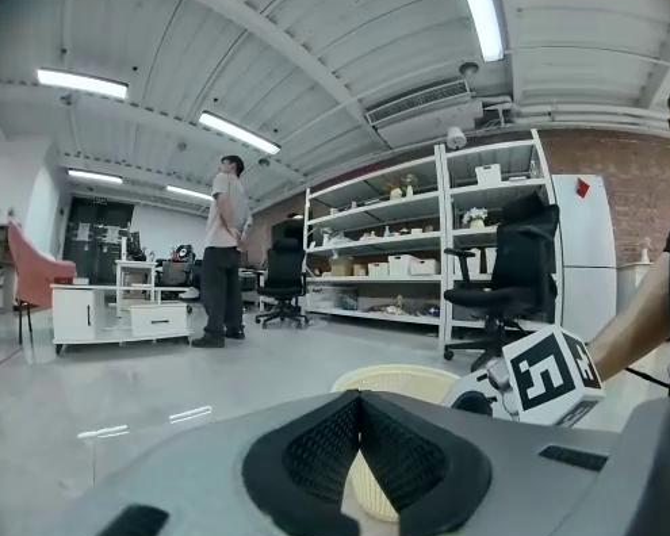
**Measure the straight-line distance from point 298,238 to point 252,146. In meters, please.**
approximately 1.90 m

**Need to know the nearer one: point 298,238 or point 509,167.**
point 509,167

**If I'm looking through this camera, how far away is point 201,192? In meters, please.**
approximately 4.30 m

**Tell me the distance between the camera and point 437,234. In meters, please.**
approximately 1.84 m

**What's the depth of point 228,123 in this frame? In meters, please.**
approximately 2.28 m

